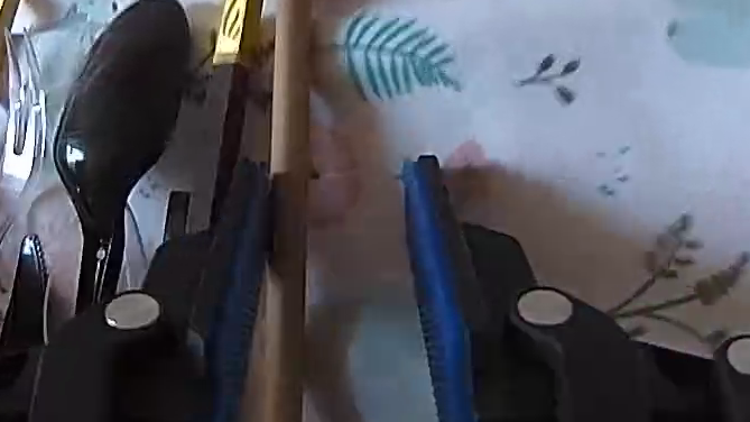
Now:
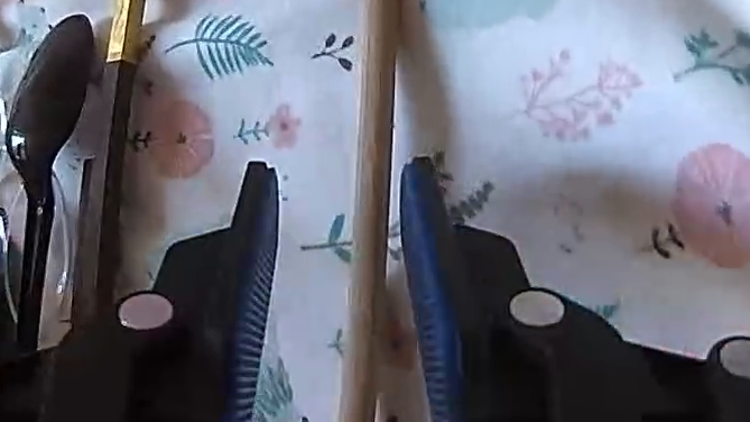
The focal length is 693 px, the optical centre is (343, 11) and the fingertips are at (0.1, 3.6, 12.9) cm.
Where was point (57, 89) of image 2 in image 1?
[132, 89]
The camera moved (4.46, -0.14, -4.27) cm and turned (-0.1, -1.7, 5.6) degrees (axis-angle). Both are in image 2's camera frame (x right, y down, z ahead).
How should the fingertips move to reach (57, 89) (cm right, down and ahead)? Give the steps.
In image 1: (132, 89)
Lens distortion: too large to triangulate
Depth ~ 18.9 cm
Right of the camera ~ -8.3 cm
Down from the camera ~ 2.3 cm
Offset = (right, down, depth) - fingertips = (-8.3, 2.3, 18.9) - (0.1, 3.6, 12.9) = (-8.4, -1.3, 6.0) cm
Between the fingers? no
